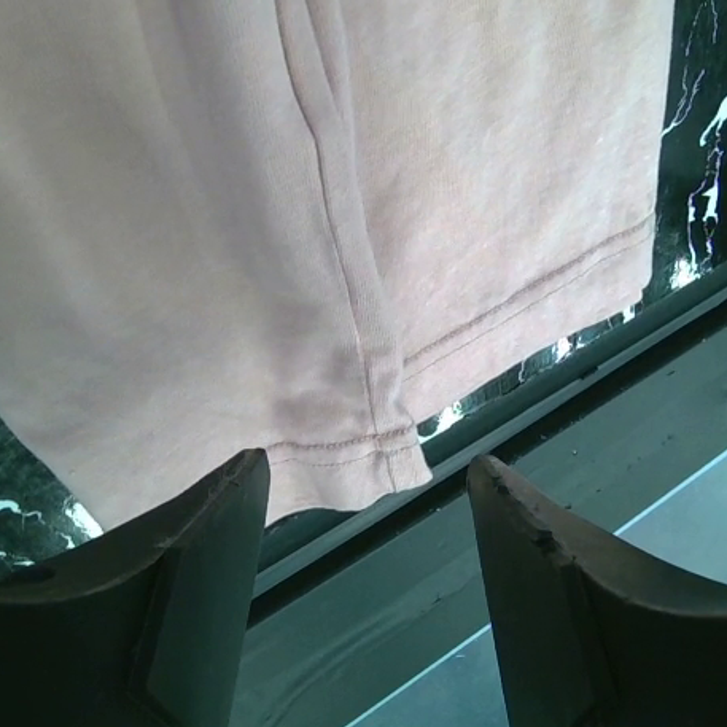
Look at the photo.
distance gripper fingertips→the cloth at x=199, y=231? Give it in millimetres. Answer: My estimate: 69mm.
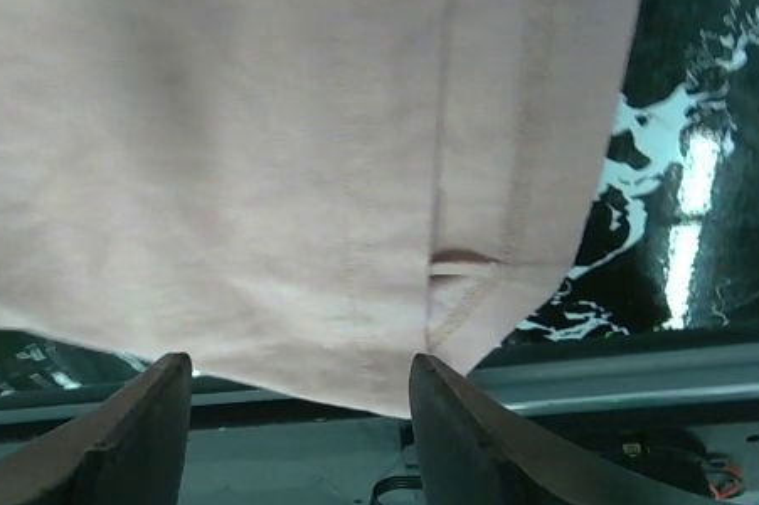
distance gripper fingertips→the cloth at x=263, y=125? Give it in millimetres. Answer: My estimate: 78mm.
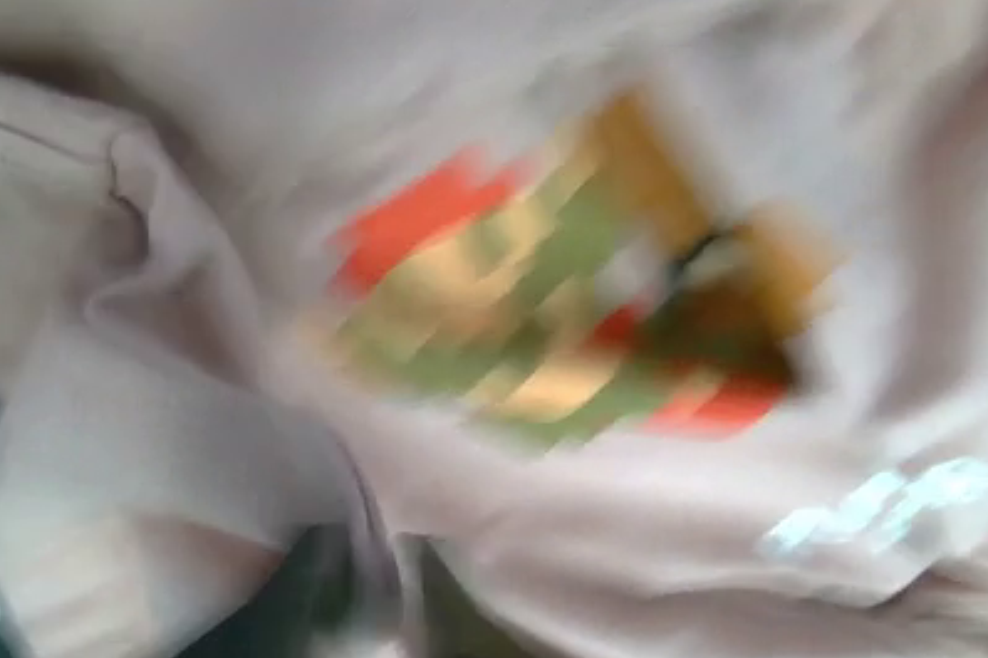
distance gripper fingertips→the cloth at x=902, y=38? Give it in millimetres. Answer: My estimate: 146mm.
